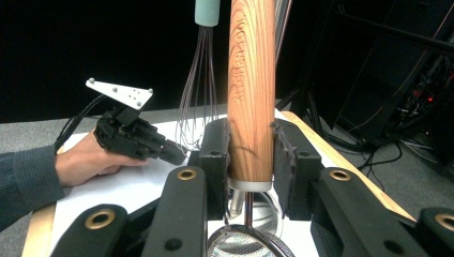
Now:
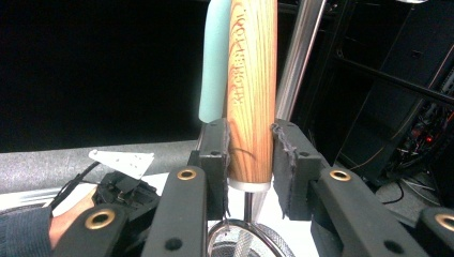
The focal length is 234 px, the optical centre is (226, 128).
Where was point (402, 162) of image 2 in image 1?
[401, 122]
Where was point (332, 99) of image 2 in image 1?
[332, 59]
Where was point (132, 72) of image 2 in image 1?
[126, 35]
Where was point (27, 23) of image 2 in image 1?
out of view
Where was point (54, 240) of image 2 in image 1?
[60, 173]
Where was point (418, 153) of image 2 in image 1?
[418, 113]
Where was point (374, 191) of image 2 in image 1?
[373, 151]
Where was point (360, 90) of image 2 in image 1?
[361, 47]
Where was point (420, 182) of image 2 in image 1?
[418, 142]
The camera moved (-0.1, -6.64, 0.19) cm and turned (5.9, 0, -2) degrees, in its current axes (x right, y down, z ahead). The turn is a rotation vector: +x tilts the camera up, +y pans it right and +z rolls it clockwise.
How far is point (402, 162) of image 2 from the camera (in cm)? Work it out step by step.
Same point in image 1: (401, 122)
Lens distortion: small
Corrected for the turn = (401, 122) rotated by (-5.9, 0, 2) degrees = (401, 152)
Disparity in y = 152 − 162 = -10 px
Pixels from centre = 152 − 128 = 24 px
Depth = (focal length × move down − pixels from centre × move ahead) ÷ disparity = (234 × (-6.64) − 24 × 0.19) ÷ (-10) = (-1553.76 − 4.56) ÷ (-10) = -1558.32 ÷ (-10) = 155.8 cm
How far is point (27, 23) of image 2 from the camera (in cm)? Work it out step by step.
Same point in image 1: out of view, so can't triangulate
Estimated depth ≈ 87.8 cm
